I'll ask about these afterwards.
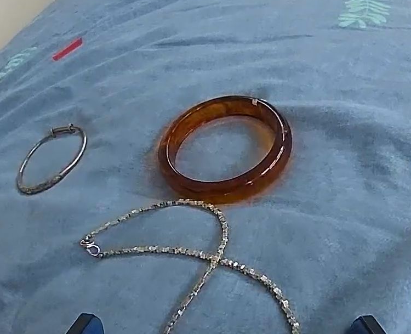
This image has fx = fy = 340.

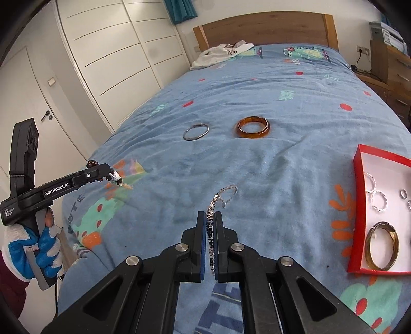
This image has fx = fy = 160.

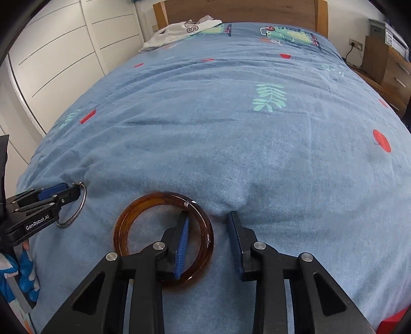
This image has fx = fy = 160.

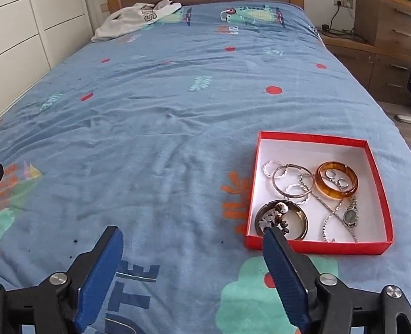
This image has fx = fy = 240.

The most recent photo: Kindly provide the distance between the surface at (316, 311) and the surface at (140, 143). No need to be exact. 45 centimeters
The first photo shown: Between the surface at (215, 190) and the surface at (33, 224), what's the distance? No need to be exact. 13 centimeters
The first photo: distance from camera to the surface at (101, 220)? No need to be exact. 19 centimeters
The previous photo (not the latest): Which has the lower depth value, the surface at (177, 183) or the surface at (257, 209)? the surface at (257, 209)
